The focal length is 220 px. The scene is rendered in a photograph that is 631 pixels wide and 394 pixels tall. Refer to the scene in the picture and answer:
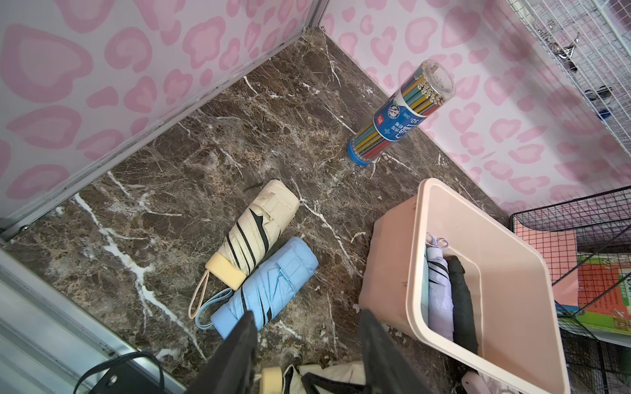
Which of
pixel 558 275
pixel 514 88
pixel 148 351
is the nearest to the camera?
pixel 148 351

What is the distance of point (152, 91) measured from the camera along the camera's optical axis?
343 mm

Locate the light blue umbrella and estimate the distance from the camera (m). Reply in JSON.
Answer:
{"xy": [270, 286], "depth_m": 0.298}

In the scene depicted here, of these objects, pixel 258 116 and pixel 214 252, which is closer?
pixel 214 252

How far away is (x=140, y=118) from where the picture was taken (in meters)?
0.349

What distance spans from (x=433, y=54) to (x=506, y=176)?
383 millimetres

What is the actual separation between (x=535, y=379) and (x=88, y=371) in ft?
1.911

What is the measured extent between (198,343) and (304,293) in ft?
0.504

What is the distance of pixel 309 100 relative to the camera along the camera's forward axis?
1.618 ft

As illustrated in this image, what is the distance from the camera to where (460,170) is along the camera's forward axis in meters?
0.638

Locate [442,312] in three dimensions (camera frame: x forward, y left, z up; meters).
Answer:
(0.384, -0.235, -0.189)

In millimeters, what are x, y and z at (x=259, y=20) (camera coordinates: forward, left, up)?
(445, 97, 333)

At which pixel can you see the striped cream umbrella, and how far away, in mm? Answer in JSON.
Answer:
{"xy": [260, 225], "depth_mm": 317}

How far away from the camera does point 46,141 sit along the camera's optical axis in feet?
0.869

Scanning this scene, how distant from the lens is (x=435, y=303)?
0.389 meters

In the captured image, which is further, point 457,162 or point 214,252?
point 457,162

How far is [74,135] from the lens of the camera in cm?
28.5

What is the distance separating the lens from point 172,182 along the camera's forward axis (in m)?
0.330

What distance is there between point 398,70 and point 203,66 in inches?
18.93
